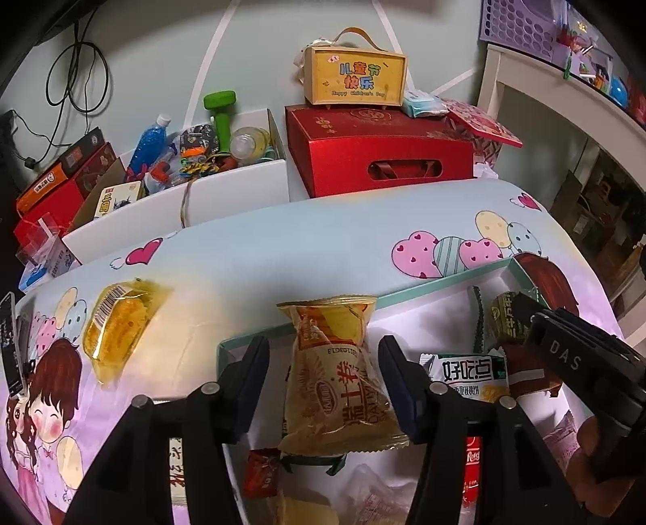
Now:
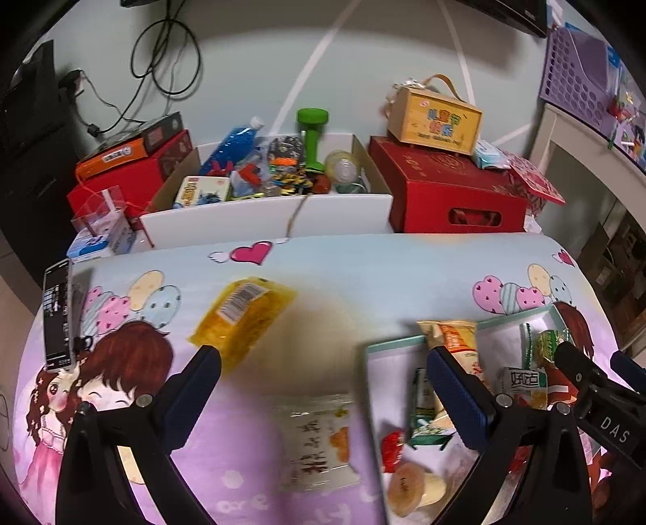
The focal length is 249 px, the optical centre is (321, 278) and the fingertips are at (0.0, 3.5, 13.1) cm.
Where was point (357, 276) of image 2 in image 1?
[239, 258]
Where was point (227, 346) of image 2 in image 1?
[99, 352]
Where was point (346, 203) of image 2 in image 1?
[237, 179]
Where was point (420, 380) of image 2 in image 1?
[288, 383]
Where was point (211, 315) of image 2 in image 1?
[90, 324]
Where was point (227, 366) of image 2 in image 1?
[107, 371]
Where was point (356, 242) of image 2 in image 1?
[246, 219]
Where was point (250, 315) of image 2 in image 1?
[118, 318]
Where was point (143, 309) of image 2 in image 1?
[63, 327]
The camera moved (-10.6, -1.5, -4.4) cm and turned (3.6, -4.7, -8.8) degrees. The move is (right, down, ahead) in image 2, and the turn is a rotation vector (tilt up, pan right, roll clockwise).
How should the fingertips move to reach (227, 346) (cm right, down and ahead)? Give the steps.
In image 1: (99, 352)
Lens distortion: too large to triangulate
Depth ≈ 20.2 cm
Right of the camera ≈ -8.4 cm
Down from the camera ≈ 6.0 cm
From the fingertips = (right, down, depth) − fingertips = (-8.4, 6.0, 20.2) − (0.0, 3.5, 13.1) = (-8.4, 2.5, 7.1) cm
Between the fingers? no
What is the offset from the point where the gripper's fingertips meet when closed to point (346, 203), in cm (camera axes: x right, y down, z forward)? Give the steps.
In image 1: (237, 179)
Lens distortion: too large to triangulate
Depth ≈ 34.8 cm
Right of the camera ≈ 3.5 cm
Down from the camera ≈ -10.8 cm
From the fingertips = (right, down, depth) − fingertips = (3.5, -10.8, 34.8) − (0.0, 3.5, 13.1) = (3.5, -14.3, 21.7) cm
Between the fingers? no
